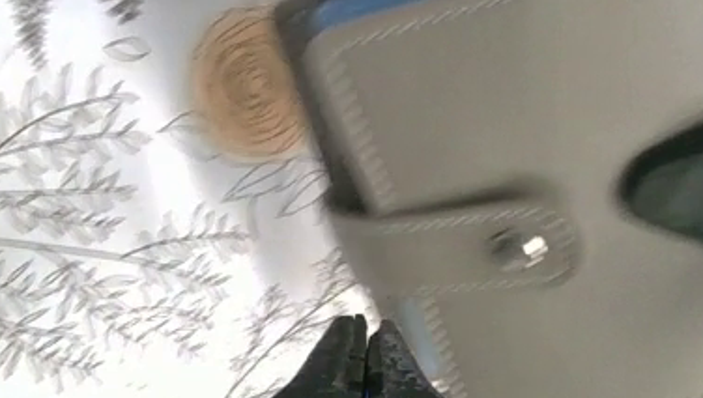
Q1. Let me know the depth of pixel column 636, row 122. Use cm. Round it.
A1. roughly 14 centimeters

Q2. Let me know the depth of pixel column 451, row 387. Use cm. Round it.
A2. roughly 18 centimeters

Q3. Let me know the depth of pixel column 606, row 359. Use cm. Round it.
A3. roughly 17 centimeters

Q4. Let me know the depth of pixel column 588, row 73. Use cm. Round it.
A4. roughly 14 centimeters

Q5. Let me know the depth of pixel column 466, row 249. Use cm. Round it.
A5. roughly 15 centimeters

Q6. Let me know the depth of pixel column 552, row 367. Use cm. Round it.
A6. roughly 17 centimeters

Q7. Looking at this photo, what's the depth of pixel column 253, row 324 in cm? Round it.
A7. roughly 22 centimeters

